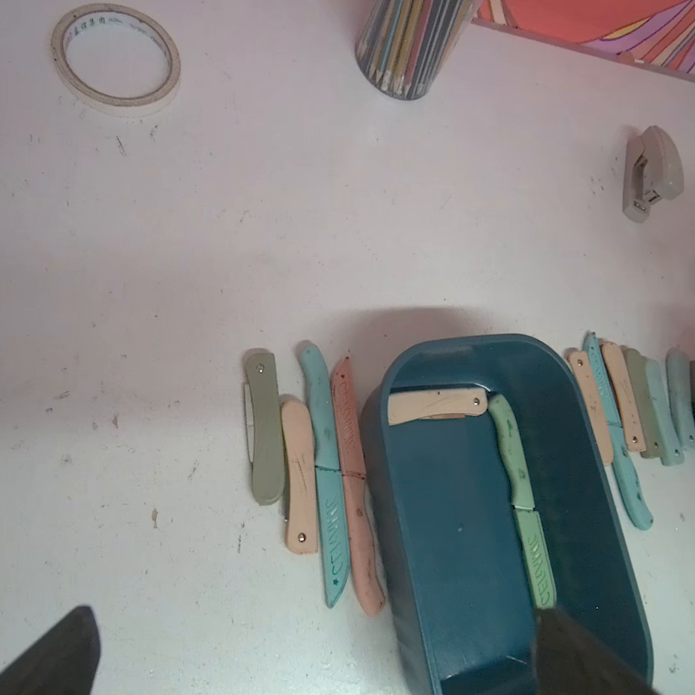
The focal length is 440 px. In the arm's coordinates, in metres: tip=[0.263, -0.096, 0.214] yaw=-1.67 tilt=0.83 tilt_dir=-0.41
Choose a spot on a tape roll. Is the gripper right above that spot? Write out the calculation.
Tape roll: at (123, 103)
Where the gripper would land: (210, 567)
Error right in the picture: about -0.086 m
Error up in the picture: about 0.309 m
Picture right, in the arm's axes = (cos(yaw), sin(yaw)) = (cos(-1.67), sin(-1.67)) = (-0.099, -0.995)
Picture up, in the arm's axes = (-sin(yaw), cos(yaw)) = (0.995, -0.099)
Move = error right * picture right + error up * picture up = -0.086 * (-0.099, -0.995) + 0.309 * (0.995, -0.099) = (0.316, 0.055) m
New position = tip + move = (0.263, -0.096) + (0.316, 0.055) = (0.579, -0.041) m
Length of the move = sqrt(0.316^2 + 0.055^2) = 0.321 m
Lined up (within 0.02 m)? 0.321 >= 0.02, so no
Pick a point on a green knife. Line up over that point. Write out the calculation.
Green knife: at (516, 469)
Where the gripper would land: (210, 567)
Error right in the picture: about 0.230 m
Error up in the picture: about 0.063 m
Picture right, in the arm's axes = (cos(yaw), sin(yaw)) = (cos(-1.67), sin(-1.67)) = (-0.099, -0.995)
Picture up, in the arm's axes = (-sin(yaw), cos(yaw)) = (0.995, -0.099)
Move = error right * picture right + error up * picture up = 0.230 * (-0.099, -0.995) + 0.063 * (0.995, -0.099) = (0.040, -0.235) m
New position = tip + move = (0.263, -0.096) + (0.040, -0.235) = (0.303, -0.331) m
Length of the move = sqrt(0.040^2 + (-0.235)^2) = 0.238 m
Lined up to begin with (within 0.02 m)? 0.238 >= 0.02, so no
